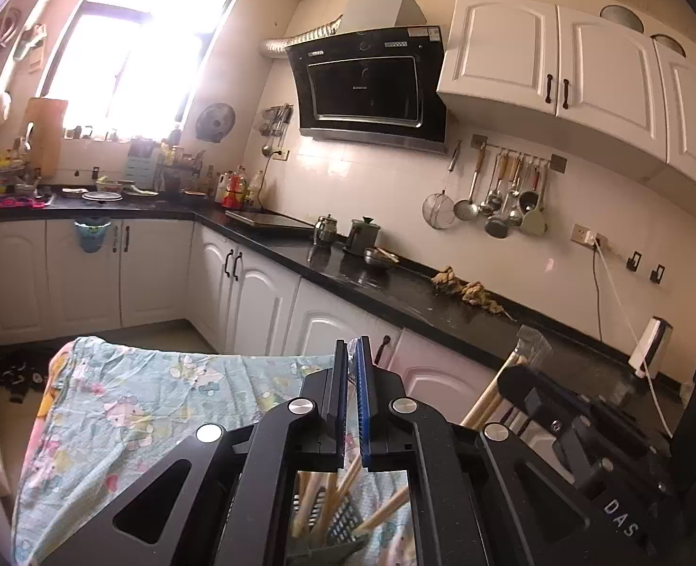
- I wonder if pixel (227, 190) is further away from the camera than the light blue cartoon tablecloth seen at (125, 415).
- Yes.
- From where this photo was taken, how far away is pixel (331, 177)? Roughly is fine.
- 1.54 m.
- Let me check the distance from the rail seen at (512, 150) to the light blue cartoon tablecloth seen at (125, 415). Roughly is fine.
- 1.49 m.
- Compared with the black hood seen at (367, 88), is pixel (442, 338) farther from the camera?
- No.
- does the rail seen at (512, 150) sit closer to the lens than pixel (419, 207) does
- Yes.
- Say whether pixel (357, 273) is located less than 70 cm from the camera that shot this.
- No.
